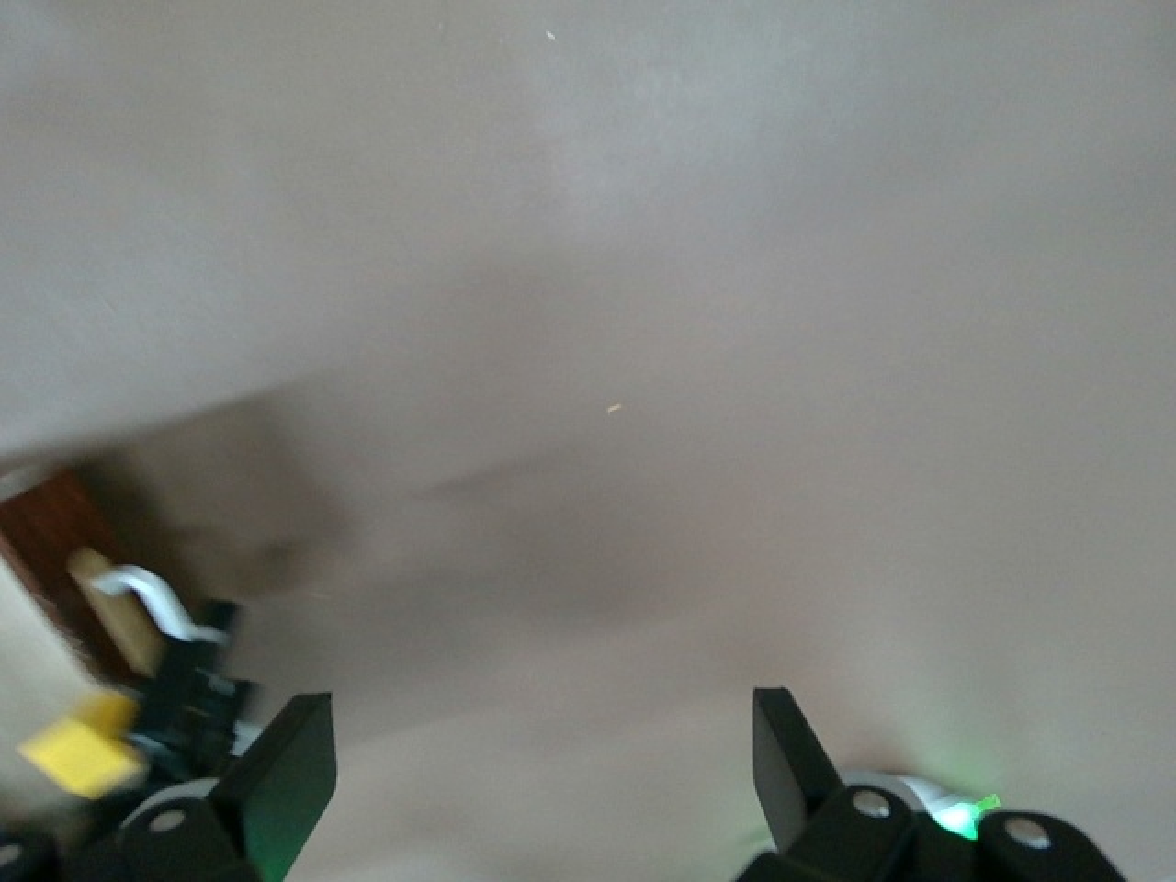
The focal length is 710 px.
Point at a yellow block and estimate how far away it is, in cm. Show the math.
Location: (79, 752)
Edges: (70, 716), (116, 788)
Apparent size = √((116 - 70)² + (788 - 716)²) = 85 px
Physical size ≈ 6.1 cm
Depth = focal length · physical size / apparent size = 710 · 6.1 / 85 = 51.0 cm
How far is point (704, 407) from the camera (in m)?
0.584
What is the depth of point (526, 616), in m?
0.650
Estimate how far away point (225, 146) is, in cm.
51.4
